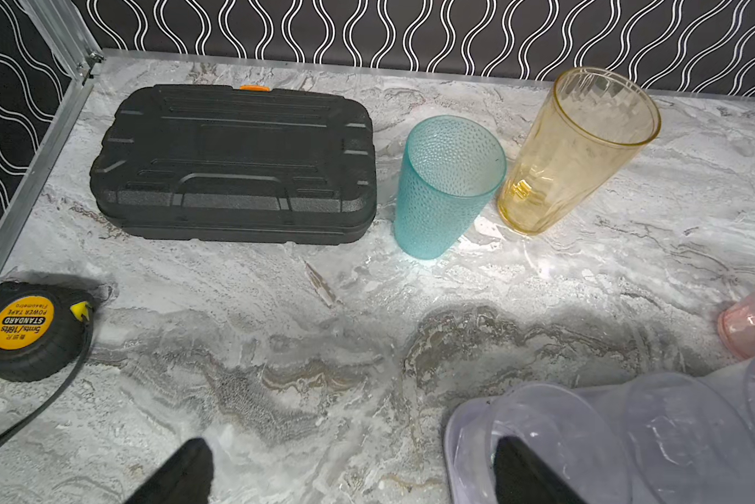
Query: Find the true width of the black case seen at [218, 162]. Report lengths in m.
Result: 0.142
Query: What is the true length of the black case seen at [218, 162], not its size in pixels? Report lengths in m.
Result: 0.241
